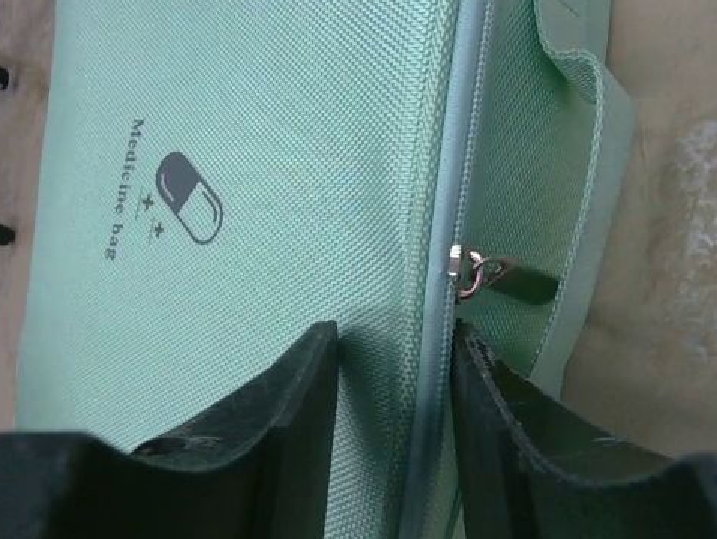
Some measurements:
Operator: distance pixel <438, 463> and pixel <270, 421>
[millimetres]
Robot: 59 mm
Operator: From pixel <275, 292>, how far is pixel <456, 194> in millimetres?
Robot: 59 mm
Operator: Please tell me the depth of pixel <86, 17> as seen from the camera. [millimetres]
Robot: 240 mm
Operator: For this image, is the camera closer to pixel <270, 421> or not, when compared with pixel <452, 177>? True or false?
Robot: True
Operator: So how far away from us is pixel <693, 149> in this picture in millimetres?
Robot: 172 mm
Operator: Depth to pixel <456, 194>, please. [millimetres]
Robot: 125 mm
